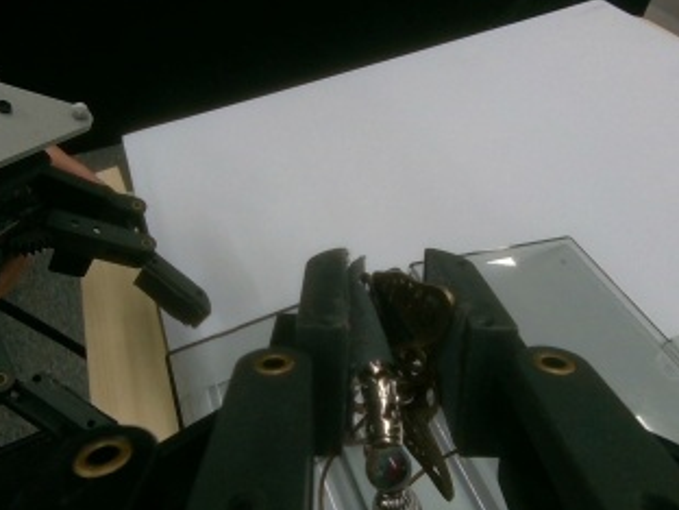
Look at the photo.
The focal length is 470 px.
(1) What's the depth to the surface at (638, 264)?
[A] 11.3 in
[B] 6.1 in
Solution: A
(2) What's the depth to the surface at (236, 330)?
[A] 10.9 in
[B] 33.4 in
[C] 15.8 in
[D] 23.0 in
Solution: A
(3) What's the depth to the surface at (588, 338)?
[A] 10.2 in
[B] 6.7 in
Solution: A
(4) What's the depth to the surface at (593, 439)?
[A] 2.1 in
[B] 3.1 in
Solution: A
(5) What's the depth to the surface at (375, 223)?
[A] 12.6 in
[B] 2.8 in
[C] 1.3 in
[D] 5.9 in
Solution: A
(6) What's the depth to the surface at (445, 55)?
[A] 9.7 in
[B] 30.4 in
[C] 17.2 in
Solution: C
